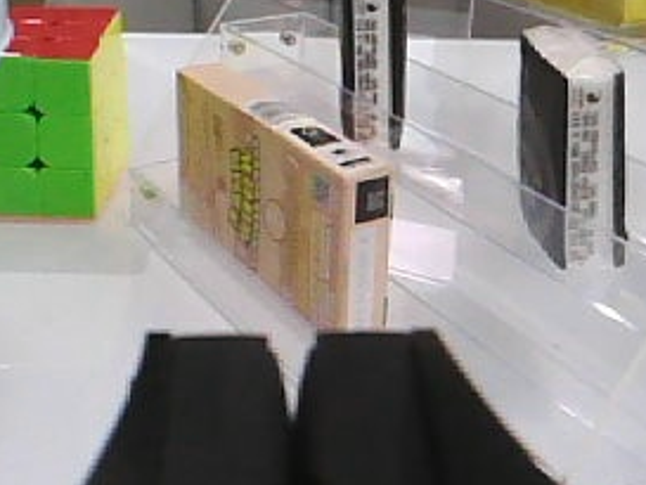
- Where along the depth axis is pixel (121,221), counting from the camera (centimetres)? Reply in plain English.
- Looking through the camera, pixel (121,221) is about 61.1 cm away.
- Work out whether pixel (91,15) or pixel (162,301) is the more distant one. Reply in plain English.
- Checking pixel (91,15) against pixel (162,301), the farther from the camera turns out to be pixel (91,15).
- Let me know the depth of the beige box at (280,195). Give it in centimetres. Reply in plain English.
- From where the picture was taken, the beige box at (280,195) is about 50.2 cm away.
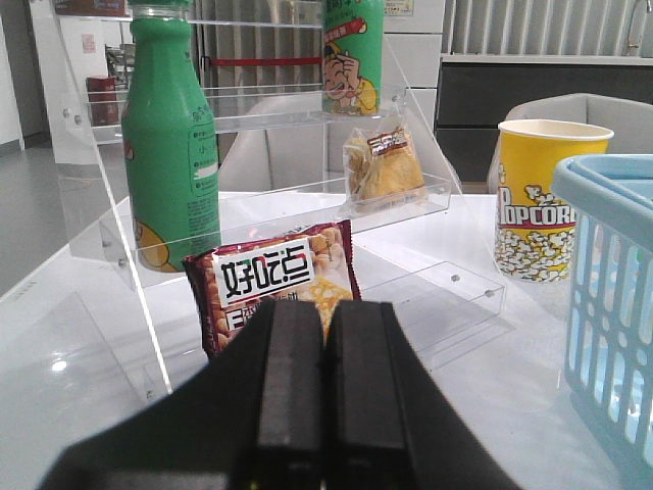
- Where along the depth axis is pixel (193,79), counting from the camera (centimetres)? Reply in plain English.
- Looking through the camera, pixel (193,79) is about 35.8 cm away.
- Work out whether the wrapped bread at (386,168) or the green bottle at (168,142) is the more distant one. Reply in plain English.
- Checking the wrapped bread at (386,168) against the green bottle at (168,142), the farther from the camera turns out to be the wrapped bread.
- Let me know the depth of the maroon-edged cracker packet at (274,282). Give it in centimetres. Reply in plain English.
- From where the picture was taken, the maroon-edged cracker packet at (274,282) is about 36.8 cm away.
